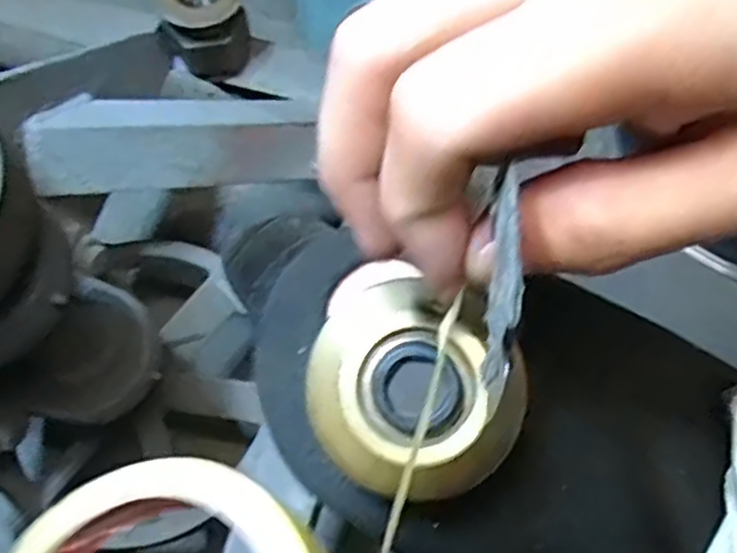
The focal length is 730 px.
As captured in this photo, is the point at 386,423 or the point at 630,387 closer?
the point at 386,423

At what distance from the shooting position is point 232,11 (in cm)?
69.8

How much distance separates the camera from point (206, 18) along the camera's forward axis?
68.8cm

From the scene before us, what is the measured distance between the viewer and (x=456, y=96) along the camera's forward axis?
5.23 inches

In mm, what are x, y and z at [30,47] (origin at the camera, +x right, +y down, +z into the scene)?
(-378, -256, 817)

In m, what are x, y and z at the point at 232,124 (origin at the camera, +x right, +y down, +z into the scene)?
(-0.120, -0.134, 0.646)

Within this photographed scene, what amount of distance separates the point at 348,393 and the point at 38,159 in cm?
48.1

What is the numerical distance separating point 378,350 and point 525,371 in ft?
0.152

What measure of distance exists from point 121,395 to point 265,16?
68.9 centimetres

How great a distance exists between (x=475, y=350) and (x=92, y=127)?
1.599ft

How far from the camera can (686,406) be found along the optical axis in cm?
26.3

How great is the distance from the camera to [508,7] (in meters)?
0.133

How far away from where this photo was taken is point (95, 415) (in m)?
0.616

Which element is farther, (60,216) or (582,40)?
(60,216)

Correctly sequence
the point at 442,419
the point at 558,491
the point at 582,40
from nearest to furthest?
the point at 582,40 → the point at 442,419 → the point at 558,491

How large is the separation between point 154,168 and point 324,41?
0.463 metres

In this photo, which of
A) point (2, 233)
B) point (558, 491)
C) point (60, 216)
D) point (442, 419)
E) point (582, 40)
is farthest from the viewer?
point (60, 216)

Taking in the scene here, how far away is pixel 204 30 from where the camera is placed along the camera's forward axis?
693 millimetres

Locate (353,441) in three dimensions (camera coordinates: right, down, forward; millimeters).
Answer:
(-4, 46, 205)

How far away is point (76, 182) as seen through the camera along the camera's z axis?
2.011 ft

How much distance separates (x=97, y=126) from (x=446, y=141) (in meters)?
0.531

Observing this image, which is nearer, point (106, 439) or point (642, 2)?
point (642, 2)

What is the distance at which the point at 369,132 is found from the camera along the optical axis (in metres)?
0.149
